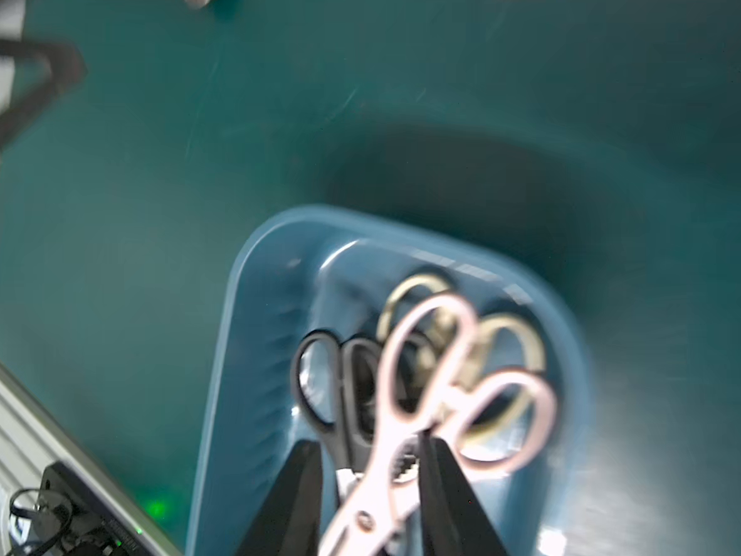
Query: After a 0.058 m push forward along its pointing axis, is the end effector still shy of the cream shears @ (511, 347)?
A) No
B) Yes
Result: B) Yes
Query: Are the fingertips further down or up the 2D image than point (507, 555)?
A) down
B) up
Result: B) up
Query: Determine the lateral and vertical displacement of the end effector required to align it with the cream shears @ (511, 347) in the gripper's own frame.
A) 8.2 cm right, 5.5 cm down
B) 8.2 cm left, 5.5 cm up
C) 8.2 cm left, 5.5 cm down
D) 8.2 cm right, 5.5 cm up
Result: A) 8.2 cm right, 5.5 cm down
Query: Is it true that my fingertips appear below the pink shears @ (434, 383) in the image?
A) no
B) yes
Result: B) yes
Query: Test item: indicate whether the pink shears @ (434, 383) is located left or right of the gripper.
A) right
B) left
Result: A) right
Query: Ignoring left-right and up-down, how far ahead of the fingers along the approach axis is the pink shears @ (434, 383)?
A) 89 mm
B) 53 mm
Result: A) 89 mm
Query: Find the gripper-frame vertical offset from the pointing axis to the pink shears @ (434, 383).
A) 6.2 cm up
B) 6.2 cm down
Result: B) 6.2 cm down
